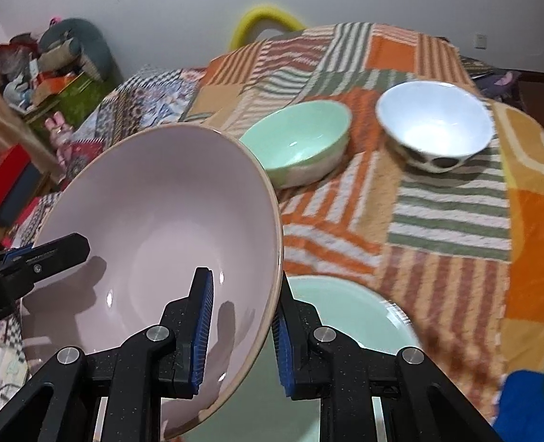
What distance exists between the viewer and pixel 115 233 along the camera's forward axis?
0.549 ft

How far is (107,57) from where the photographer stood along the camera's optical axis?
125.2 centimetres

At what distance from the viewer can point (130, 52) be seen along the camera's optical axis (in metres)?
1.350

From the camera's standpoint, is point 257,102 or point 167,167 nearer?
point 167,167

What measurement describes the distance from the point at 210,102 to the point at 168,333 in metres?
0.660

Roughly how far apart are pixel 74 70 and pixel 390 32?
160.8 centimetres

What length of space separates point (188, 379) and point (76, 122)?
1603mm

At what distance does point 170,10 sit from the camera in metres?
1.176

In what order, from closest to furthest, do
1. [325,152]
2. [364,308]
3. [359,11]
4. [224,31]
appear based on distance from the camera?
[364,308]
[325,152]
[359,11]
[224,31]

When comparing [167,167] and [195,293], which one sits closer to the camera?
[195,293]

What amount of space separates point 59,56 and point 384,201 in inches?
69.84

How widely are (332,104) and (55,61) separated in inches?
66.38

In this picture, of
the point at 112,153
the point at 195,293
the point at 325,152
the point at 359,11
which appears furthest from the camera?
the point at 359,11

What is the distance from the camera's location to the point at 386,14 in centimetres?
114.6

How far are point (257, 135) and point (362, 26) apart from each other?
1.758ft

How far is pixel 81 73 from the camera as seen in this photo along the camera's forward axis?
120.6cm

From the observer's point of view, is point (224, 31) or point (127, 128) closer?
point (127, 128)

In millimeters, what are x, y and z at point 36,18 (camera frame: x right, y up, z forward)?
(-1426, 1275, 1043)

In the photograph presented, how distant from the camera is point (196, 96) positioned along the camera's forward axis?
0.699 m

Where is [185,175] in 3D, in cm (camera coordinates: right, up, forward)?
(-4.7, 2.5, 15.4)

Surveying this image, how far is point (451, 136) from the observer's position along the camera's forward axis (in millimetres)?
307

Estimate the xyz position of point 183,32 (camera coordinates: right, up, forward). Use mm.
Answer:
(-445, 1008, 1287)

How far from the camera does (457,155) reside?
0.243 m
